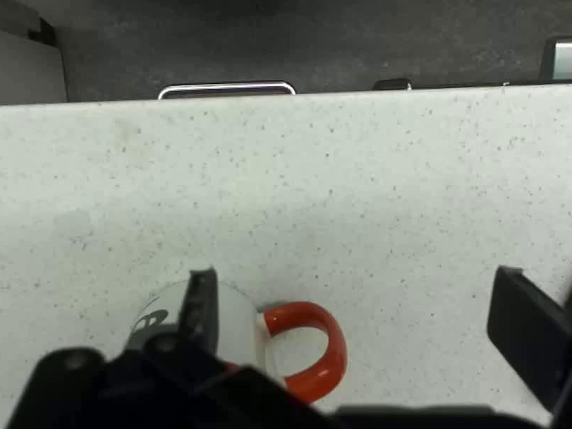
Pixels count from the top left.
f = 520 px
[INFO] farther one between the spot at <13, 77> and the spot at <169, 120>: spot at <13, 77>
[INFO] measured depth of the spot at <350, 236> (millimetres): 311
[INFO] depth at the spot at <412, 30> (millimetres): 1151
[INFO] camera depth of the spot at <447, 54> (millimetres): 1174
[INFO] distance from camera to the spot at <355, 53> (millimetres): 1143
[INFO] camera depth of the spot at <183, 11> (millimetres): 1074
